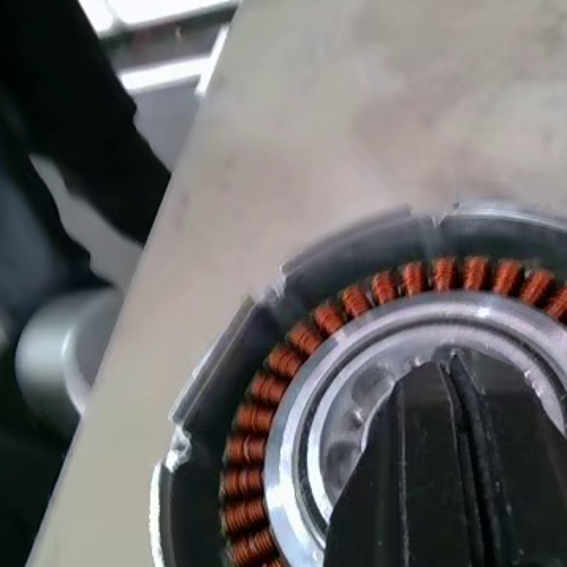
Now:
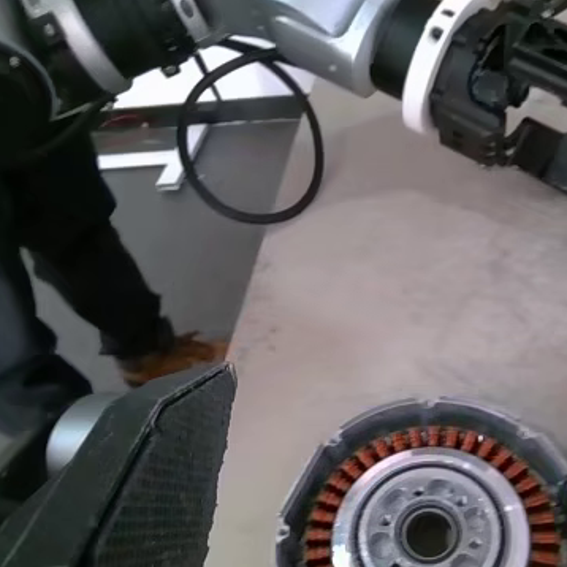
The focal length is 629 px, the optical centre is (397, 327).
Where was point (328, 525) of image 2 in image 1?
[261, 432]
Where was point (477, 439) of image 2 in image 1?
[521, 274]
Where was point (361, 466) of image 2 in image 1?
[320, 333]
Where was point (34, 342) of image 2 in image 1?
[62, 259]
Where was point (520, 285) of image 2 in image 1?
out of view
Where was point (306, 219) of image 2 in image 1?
[277, 17]
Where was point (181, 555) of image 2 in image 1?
on the gripper
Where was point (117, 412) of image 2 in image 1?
on the gripper
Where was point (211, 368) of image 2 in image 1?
on the gripper
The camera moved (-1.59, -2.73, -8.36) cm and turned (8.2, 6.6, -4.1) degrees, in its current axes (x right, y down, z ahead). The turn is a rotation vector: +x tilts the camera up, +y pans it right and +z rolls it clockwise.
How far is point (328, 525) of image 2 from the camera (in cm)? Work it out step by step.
Match in image 1: (261, 432)
Lens distortion: small
Corrected for the turn = (261, 432) rotated by (-8.2, -6.6, 4.1) degrees = (165, 519)
Parallax in x = 165 - 328 = -163 px
Pixels from centre = 165 - 397 = -232 px
Depth = (focal length * move right - pixels from centre * move ahead) / parallax = (629 * (-1.59) - (-232) * (-8.36)) / (-163) = (-1000.11 - 1939.52) / (-163) = -2939.63 / (-163) = 18.0 cm
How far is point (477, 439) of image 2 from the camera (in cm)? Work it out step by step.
Match in image 1: (521, 274)
Lens distortion: small
Corrected for the turn = (521, 274) rotated by (-8.2, -6.6, 4.1) degrees = (447, 371)
Parallax in y = 371 - 439 = -68 px
Pixels from centre = 371 - 327 = 44 px
Depth = (focal length * move down - pixels from centre * move ahead) / parallax = (629 * (-2.73) - 44 * (-8.36)) / (-68) = (-1717.17 - (-367.84)) / (-68) = -1349.33 / (-68) = 19.8 cm
